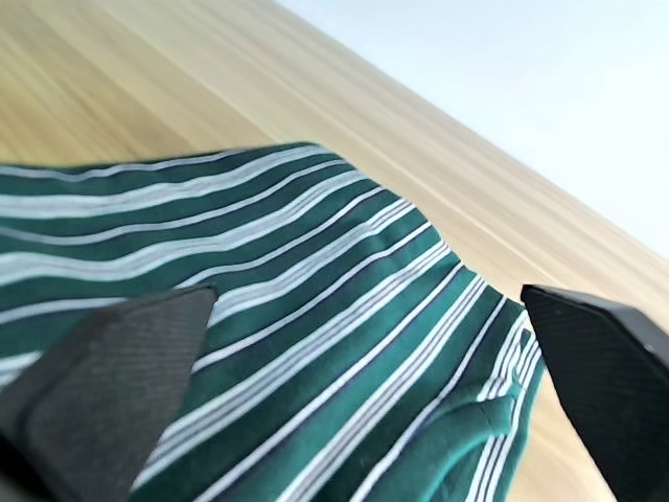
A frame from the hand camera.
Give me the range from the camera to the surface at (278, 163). 0.242m.
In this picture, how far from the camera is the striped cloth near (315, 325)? Close to 0.161m.
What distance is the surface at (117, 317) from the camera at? It's roughly 0.052m from the lens.
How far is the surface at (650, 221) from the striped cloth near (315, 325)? Somewhere around 0.645m.
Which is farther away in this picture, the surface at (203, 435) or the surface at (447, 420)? The more distant is the surface at (447, 420).
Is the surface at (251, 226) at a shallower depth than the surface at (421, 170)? yep
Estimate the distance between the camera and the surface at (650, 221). About 0.520m from the camera.
